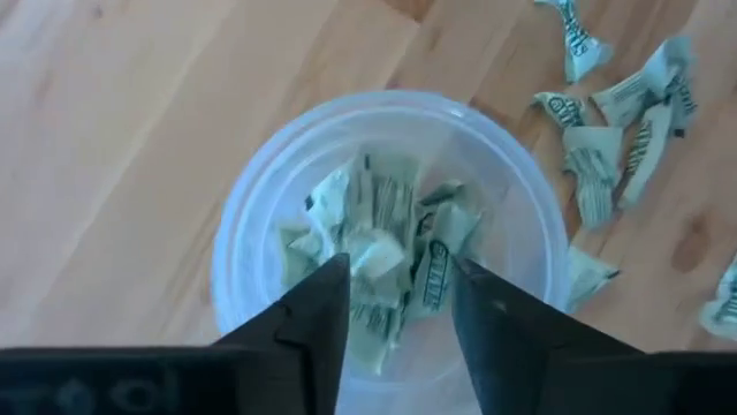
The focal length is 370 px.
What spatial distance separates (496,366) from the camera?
0.247 ft

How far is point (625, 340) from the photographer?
20.6 cm

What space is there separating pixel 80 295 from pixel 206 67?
131 millimetres

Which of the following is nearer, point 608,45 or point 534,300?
point 534,300

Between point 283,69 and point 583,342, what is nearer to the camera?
point 583,342

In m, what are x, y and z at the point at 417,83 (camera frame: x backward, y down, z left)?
(-0.202, -0.069, -0.025)

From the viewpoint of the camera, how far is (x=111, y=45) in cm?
18.9

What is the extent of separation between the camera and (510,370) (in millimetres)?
70

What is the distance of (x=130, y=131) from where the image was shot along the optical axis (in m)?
0.188

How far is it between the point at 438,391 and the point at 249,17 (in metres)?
0.221

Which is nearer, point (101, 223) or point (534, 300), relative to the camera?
point (534, 300)

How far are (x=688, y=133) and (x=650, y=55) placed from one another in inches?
1.97

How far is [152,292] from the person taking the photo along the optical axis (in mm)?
185

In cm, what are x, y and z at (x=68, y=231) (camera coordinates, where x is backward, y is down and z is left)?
(-18.3, 1.0, 15.0)

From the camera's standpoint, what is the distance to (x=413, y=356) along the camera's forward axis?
0.640 feet

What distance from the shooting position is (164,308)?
0.608 feet

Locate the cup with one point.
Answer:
(386, 231)

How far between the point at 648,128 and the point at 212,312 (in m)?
0.250
